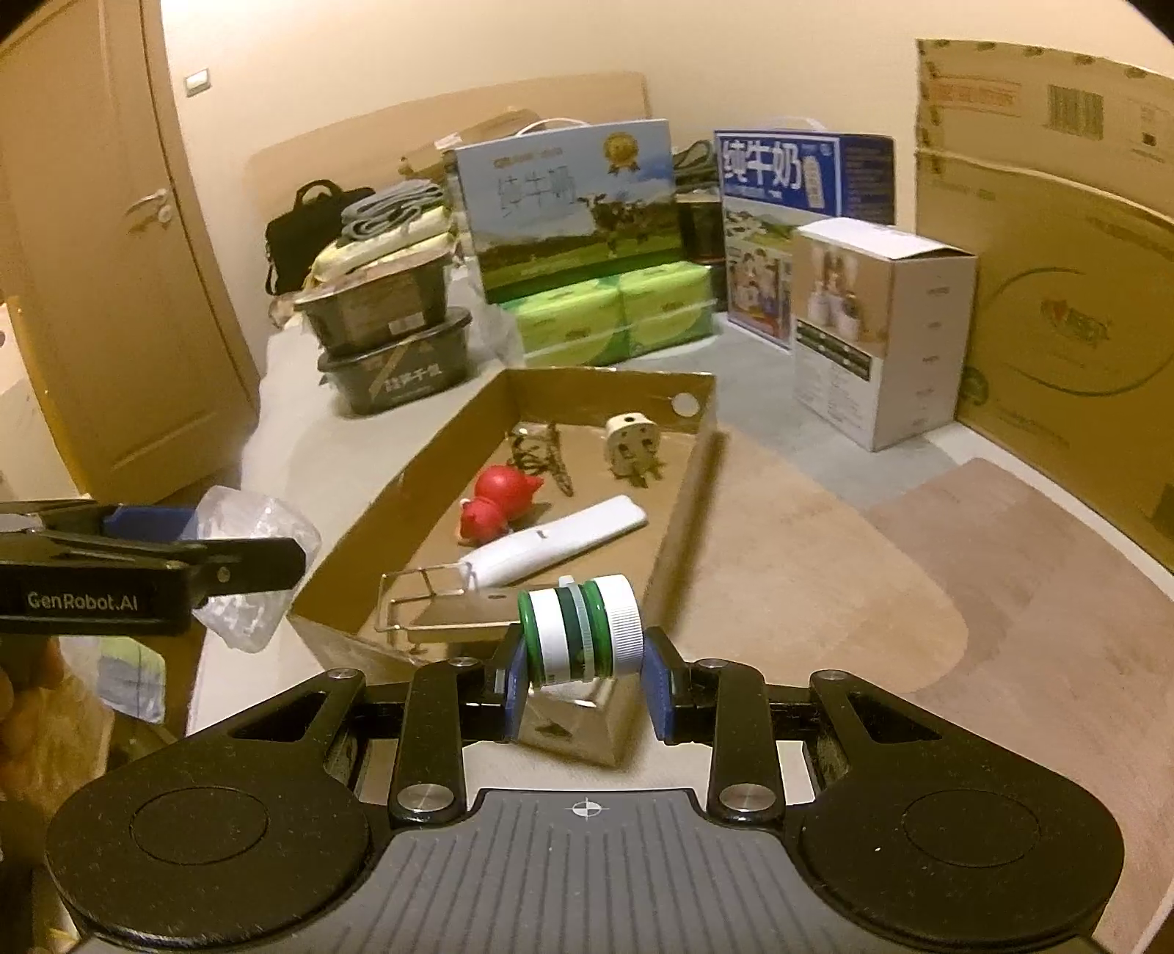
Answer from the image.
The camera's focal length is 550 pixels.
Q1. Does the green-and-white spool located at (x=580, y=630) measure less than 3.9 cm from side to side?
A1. Yes.

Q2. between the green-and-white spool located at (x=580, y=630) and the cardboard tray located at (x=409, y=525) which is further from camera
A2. It would be the cardboard tray.

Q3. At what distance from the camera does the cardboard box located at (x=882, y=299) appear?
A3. 37.0 cm or so.

